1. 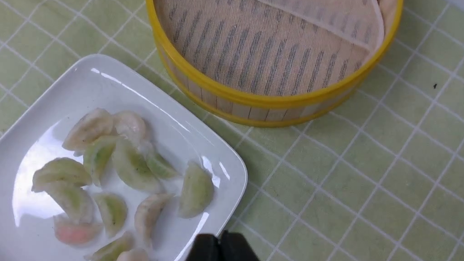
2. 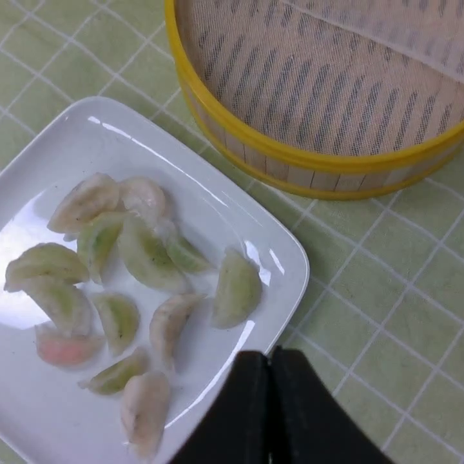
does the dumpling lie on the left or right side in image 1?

left

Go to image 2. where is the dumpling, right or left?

left

